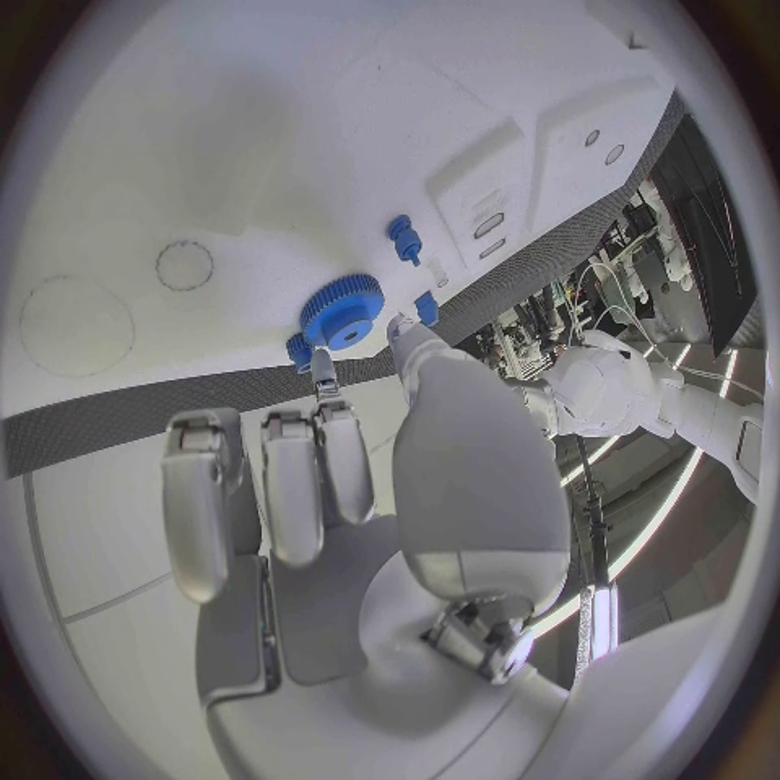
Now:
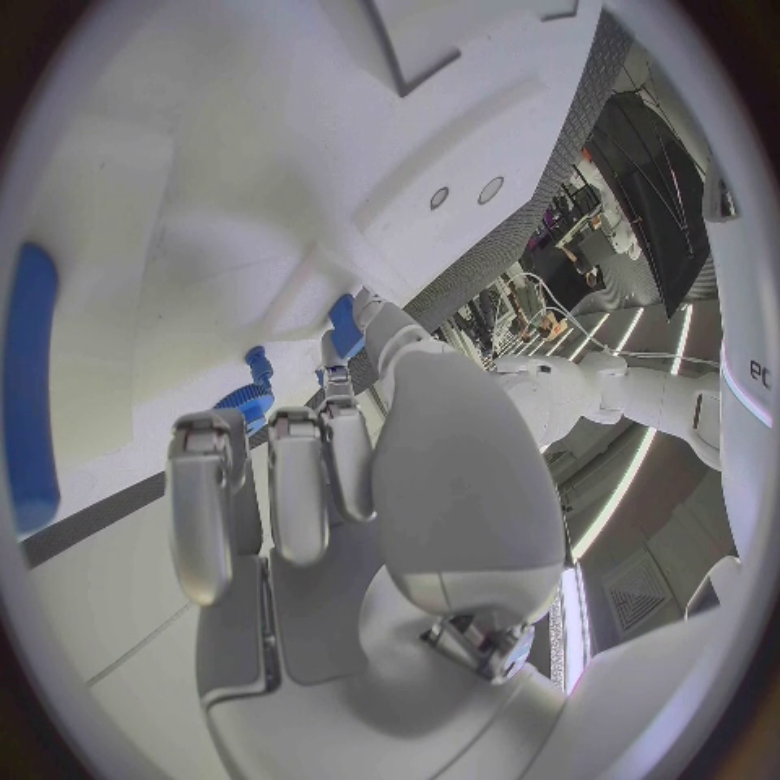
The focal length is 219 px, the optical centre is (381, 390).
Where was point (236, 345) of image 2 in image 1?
[398, 191]
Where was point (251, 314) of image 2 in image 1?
[435, 156]
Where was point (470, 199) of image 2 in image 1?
[600, 156]
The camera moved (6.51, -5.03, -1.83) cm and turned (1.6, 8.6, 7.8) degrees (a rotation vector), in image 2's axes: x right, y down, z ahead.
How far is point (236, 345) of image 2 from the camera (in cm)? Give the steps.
Match in image 1: (398, 191)
Lens distortion: too large to triangulate
Depth ≈ 10.4 cm
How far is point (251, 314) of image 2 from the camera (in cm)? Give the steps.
Match in image 1: (435, 156)
Lens distortion: too large to triangulate
Depth ≈ 9.4 cm
